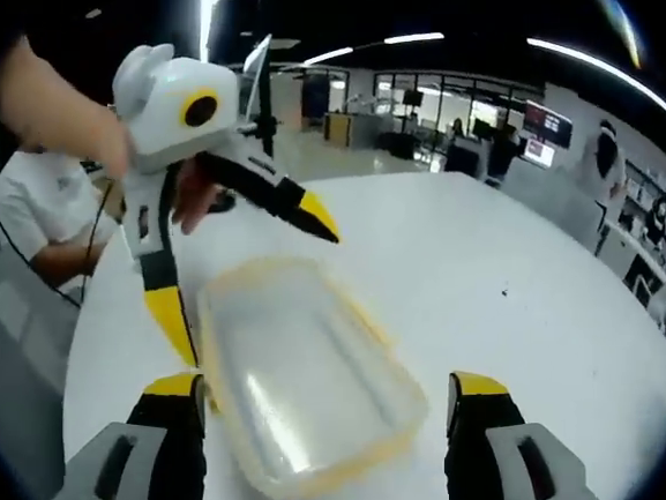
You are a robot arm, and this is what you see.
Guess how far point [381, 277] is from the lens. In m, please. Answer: 0.315 meters
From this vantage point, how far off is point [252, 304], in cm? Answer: 26.3 centimeters
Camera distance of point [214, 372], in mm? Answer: 186 millimeters
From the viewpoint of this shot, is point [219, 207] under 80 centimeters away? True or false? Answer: true
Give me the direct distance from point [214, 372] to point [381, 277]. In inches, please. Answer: 9.0 inches
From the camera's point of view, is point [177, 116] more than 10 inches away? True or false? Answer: false
